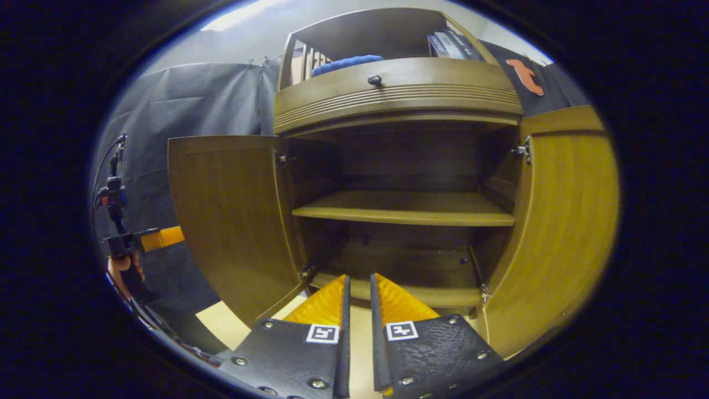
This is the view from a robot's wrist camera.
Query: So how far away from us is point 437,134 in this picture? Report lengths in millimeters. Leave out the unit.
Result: 500
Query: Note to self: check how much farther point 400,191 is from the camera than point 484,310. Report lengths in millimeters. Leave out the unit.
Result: 276
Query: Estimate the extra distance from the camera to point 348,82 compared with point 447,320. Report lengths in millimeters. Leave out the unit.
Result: 220
